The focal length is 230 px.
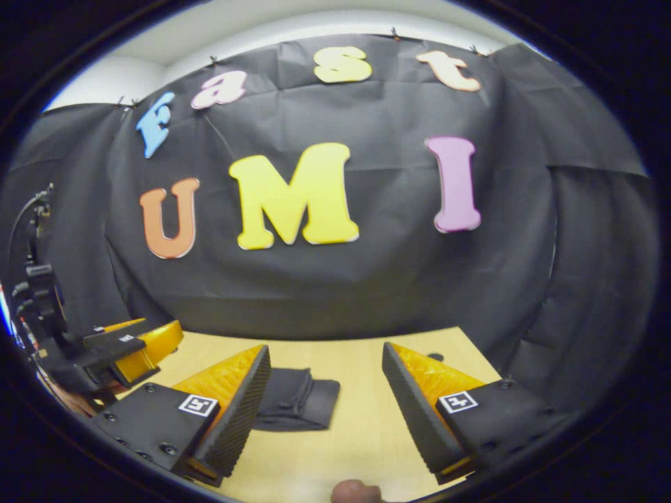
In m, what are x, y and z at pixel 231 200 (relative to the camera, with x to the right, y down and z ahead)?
(-0.299, -0.171, 0.584)

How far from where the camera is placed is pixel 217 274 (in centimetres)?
63.4

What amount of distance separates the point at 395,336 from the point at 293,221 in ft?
1.709

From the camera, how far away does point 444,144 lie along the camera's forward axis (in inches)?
20.22

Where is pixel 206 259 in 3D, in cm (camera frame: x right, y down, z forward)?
(-40.9, 2.7, 62.7)

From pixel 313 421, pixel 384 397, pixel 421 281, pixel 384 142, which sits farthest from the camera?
pixel 421 281

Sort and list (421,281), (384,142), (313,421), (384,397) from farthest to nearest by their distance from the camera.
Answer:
(421,281) > (384,142) > (384,397) > (313,421)

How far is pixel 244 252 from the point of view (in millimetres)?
611

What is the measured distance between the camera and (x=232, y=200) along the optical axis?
584 millimetres

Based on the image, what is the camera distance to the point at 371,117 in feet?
1.706

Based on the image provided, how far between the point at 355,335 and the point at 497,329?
1.817ft

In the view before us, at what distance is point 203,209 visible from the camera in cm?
59.3

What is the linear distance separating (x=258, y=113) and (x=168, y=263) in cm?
63.7

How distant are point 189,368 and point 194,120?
92.0 centimetres

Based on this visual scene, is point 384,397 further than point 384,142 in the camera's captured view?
No

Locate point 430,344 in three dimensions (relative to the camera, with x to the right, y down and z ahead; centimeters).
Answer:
(28.2, 30.7, 56.4)

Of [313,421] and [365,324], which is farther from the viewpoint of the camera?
[365,324]

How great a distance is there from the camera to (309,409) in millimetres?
345

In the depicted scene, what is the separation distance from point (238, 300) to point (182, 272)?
0.790 feet

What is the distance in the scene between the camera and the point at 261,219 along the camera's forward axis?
59.0 centimetres

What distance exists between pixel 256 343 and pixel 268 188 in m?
0.553

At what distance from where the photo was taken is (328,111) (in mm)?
522

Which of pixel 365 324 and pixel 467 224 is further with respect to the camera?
pixel 365 324
